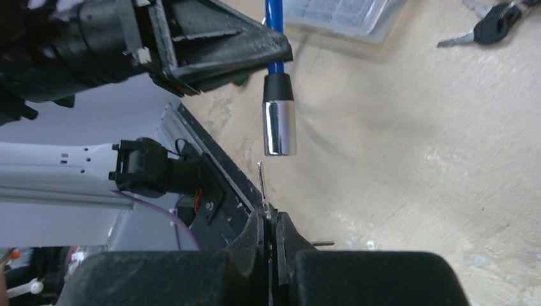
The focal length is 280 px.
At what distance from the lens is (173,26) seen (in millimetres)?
189

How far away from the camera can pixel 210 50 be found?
19.6 cm

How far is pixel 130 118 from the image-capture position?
2.289ft

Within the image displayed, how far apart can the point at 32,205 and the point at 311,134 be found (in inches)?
34.75

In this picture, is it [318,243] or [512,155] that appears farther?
[318,243]

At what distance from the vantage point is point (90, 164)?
15.62 inches

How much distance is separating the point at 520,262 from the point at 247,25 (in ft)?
0.843

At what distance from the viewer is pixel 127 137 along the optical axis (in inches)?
28.25

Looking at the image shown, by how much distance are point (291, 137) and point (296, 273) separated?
6.58 inches

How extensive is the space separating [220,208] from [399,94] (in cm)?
32.5

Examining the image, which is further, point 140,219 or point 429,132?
point 140,219

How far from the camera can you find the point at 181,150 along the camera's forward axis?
60.1 centimetres

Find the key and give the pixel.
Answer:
[261, 185]

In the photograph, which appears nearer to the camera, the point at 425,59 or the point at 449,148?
the point at 449,148

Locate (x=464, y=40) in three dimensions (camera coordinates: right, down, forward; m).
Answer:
(0.169, -0.104, 0.244)

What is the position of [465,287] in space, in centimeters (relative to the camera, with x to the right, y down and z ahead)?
(14.8, 10.2, 21.3)

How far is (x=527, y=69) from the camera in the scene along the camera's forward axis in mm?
210

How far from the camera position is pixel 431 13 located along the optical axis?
10.70 inches
